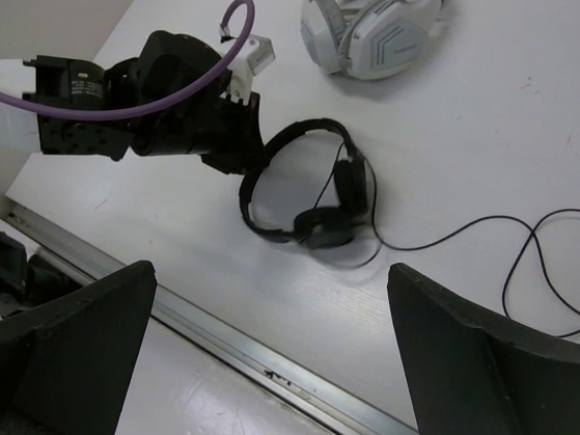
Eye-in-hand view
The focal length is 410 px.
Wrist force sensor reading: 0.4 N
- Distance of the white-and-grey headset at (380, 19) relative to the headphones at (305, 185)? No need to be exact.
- 22 cm
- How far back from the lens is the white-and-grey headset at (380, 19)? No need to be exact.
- 47 cm
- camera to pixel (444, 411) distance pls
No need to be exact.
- 10 cm
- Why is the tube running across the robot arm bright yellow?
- The tube running across the robot arm is actually purple, not yellow.
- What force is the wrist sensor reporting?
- The wrist sensor is reporting a force of 0.4 N.
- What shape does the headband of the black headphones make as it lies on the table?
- It makes a curved arc, like an open loop.
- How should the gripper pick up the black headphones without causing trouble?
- Grip them gently by the headband and keep the cord from snagging or being pulled.
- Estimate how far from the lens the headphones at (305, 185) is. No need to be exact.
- 54 cm
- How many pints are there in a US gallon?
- 8 pints
